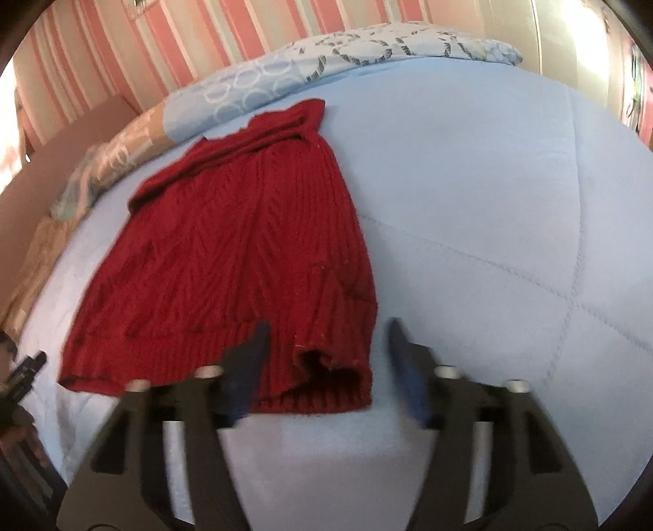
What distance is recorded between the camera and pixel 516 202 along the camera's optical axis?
16.2cm

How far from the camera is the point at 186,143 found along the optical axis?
2.152 ft

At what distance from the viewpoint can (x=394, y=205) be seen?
0.651 ft

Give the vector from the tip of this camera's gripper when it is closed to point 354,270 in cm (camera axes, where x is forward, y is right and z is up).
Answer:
(1.5, 1.4, 3.1)

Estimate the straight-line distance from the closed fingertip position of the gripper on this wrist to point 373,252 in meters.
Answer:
0.069

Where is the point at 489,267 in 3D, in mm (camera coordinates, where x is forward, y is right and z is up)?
(138, 105, -4)

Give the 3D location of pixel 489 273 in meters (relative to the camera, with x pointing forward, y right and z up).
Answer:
(0.136, 0.103, -0.008)

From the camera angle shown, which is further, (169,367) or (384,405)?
(169,367)

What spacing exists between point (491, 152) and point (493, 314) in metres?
0.194

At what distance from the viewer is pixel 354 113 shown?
37.0 cm

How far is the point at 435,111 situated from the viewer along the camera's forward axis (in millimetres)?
306

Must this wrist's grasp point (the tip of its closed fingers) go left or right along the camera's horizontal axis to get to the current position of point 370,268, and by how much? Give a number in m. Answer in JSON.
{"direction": "right", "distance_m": 0.025}

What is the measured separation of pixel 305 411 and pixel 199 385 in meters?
0.065

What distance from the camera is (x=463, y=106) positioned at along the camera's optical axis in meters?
0.302

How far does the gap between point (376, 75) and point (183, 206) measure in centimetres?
57.4

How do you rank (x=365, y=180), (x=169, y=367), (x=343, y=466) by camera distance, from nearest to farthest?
(x=343, y=466), (x=169, y=367), (x=365, y=180)

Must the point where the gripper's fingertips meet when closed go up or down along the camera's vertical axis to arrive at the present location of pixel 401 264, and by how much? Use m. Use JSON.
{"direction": "up", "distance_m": 0.035}

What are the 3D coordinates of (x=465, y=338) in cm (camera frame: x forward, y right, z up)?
(11.7, 7.5, -4.2)

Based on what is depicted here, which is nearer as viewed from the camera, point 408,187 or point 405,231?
point 405,231

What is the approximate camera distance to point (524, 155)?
0.196 metres

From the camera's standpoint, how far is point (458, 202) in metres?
0.180

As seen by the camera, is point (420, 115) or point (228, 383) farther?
point (420, 115)

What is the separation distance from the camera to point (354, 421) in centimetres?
10.8

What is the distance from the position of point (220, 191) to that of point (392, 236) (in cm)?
22.7

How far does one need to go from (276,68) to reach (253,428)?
801 millimetres

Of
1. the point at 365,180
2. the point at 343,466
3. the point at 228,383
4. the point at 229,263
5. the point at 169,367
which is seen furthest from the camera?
the point at 365,180

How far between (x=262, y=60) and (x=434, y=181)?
82.0cm
